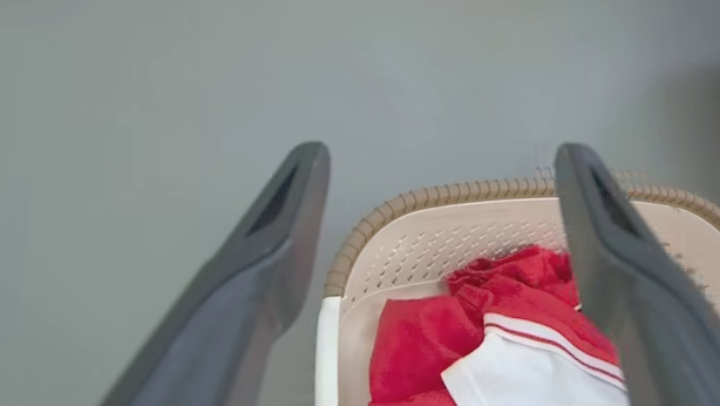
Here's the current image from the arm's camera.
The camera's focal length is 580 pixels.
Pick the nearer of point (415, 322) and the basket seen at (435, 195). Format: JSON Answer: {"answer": "basket seen at (435, 195)"}
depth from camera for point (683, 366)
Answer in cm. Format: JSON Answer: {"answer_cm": 6.5}
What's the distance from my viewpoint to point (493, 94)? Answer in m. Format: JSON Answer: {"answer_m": 0.511}
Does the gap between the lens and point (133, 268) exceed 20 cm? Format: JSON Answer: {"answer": true}
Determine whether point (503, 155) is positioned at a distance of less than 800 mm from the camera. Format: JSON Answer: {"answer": true}
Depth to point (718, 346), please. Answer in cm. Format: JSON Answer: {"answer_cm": 6.6}
